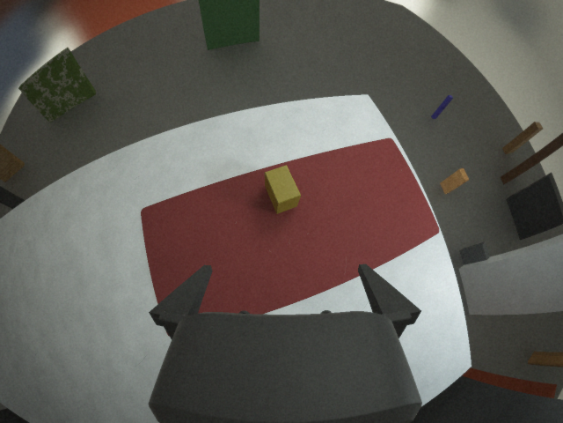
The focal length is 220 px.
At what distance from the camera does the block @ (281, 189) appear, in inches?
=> It's about 11.8 in away.
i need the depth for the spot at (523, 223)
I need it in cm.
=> 116.2 cm or so.
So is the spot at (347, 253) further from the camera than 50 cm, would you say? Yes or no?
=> No.
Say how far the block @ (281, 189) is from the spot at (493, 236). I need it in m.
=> approx 2.007 m
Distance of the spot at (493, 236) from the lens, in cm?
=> Somewhere near 121.5 cm.
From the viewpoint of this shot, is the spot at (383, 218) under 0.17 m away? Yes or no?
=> No.
